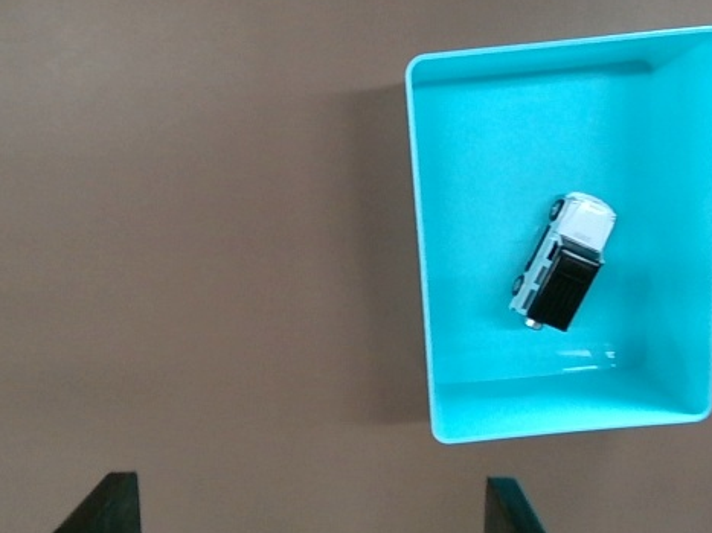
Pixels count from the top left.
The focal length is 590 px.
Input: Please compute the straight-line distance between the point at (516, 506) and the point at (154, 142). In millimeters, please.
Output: 508 millimeters.
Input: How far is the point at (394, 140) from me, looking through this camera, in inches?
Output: 21.7 inches.
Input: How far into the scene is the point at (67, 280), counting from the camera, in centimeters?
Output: 58.2 centimeters.
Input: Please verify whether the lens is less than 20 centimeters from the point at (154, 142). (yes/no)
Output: No.
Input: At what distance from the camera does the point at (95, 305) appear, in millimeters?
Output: 587 millimeters.
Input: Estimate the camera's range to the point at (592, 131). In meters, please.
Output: 0.548 meters.
